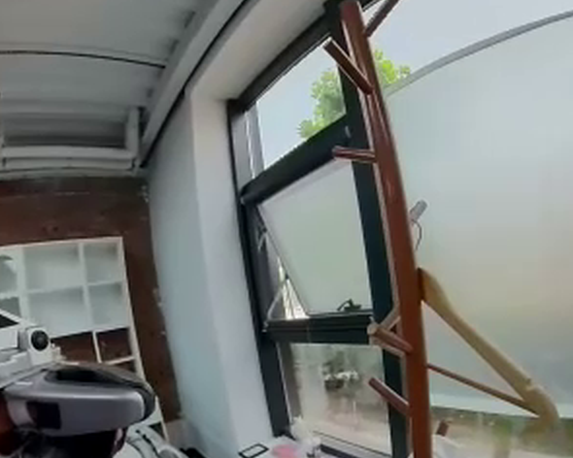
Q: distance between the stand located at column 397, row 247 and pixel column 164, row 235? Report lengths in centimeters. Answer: 216.3cm
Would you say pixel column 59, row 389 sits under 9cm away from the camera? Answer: No
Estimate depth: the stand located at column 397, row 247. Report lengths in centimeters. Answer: 41.0cm
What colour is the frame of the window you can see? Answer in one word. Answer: Black
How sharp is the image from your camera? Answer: Somewhat soft and blurry
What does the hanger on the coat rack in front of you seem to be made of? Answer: Light-coloured wood
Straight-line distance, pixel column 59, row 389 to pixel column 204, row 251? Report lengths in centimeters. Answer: 151.6cm
